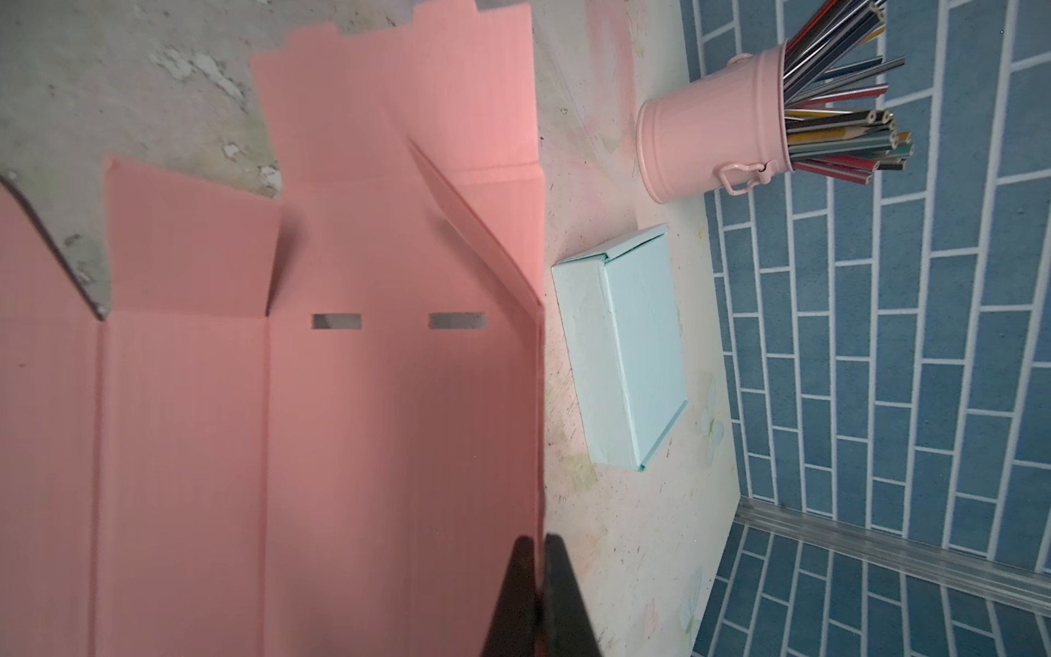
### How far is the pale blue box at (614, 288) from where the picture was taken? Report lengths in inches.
Depth: 9.6 inches.

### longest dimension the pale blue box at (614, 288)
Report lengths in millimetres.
It measures roughly 157 millimetres.

